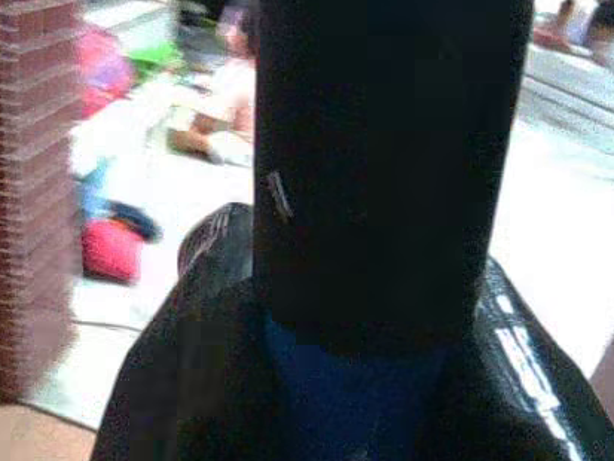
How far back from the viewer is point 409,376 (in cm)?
6.2

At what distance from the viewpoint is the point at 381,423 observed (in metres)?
0.064

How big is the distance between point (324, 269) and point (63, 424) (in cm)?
110.9

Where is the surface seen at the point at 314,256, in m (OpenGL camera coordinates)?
(0.001, -0.002, -0.057)

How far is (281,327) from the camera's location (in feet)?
0.202

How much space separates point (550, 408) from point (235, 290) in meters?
0.033

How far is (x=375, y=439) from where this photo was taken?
0.065 metres

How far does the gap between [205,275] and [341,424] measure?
22 mm

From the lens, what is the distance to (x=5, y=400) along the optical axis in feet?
3.425

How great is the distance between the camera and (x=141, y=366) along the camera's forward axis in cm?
6.1

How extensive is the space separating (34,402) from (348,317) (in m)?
1.145

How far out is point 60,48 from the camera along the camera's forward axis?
2.723 ft

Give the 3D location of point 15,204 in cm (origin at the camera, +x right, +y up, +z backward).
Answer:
(-41.5, 3.7, -83.8)

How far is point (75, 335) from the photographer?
1.173 meters

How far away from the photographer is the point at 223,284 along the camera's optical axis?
0.223 ft

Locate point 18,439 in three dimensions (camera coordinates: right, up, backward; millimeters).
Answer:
(-474, -342, -988)
